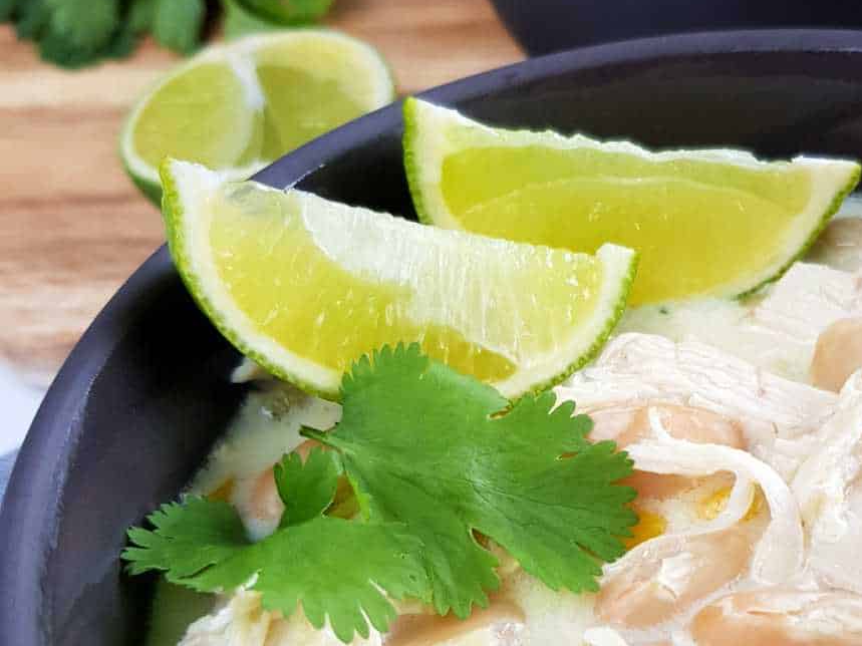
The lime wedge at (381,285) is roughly 2.1 cm across.
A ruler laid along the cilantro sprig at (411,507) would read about 5.5 cm.
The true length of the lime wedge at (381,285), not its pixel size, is 5.1 cm.
